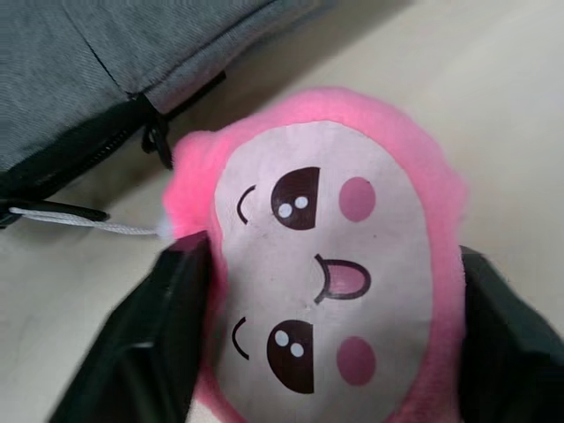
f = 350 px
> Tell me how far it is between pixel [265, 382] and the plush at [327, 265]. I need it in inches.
In the real scene, pixel [265, 382] and the plush at [327, 265] are separated by 1.1 inches, point to point.
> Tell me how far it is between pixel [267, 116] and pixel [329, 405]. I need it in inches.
In the real scene, pixel [267, 116] and pixel [329, 405] are separated by 2.7 inches, point to point.
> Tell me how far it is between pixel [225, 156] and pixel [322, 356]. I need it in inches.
In the real scene, pixel [225, 156] and pixel [322, 356] are separated by 2.2 inches, point to point.
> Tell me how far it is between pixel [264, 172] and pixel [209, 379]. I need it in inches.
In the real scene, pixel [264, 172] and pixel [209, 379] are separated by 2.0 inches, point to point.
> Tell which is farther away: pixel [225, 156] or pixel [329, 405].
Comparing pixel [329, 405] and pixel [225, 156], the more distant object is pixel [225, 156].
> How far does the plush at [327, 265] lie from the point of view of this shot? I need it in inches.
The distance from the camera to the plush at [327, 265] is 3.0 inches.
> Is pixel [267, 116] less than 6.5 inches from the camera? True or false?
True.
